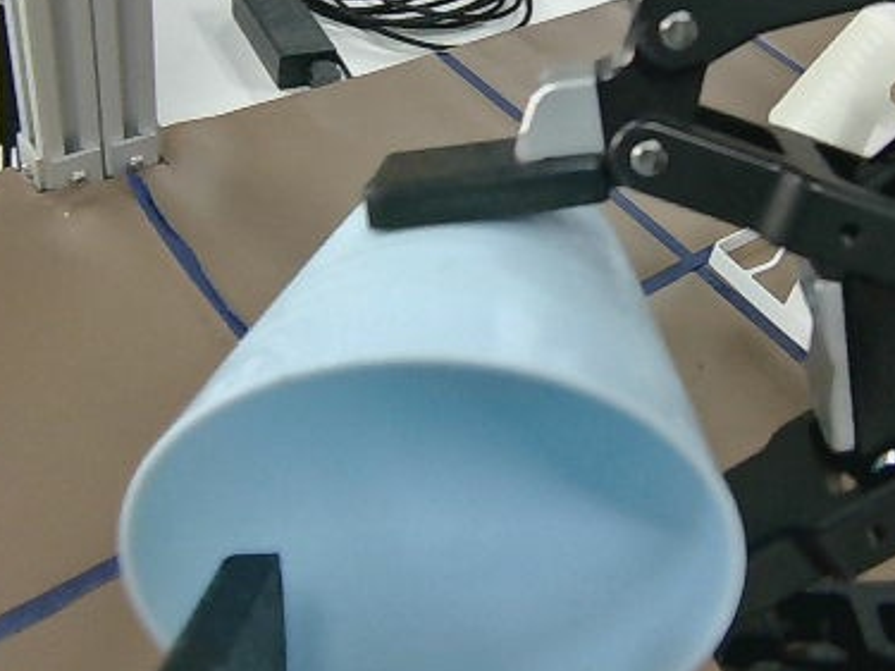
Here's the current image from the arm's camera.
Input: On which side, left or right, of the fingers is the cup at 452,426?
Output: left
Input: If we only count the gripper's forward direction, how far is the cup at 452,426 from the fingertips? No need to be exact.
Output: 1 centimetre
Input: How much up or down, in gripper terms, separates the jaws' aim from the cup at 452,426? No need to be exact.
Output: up by 2 centimetres
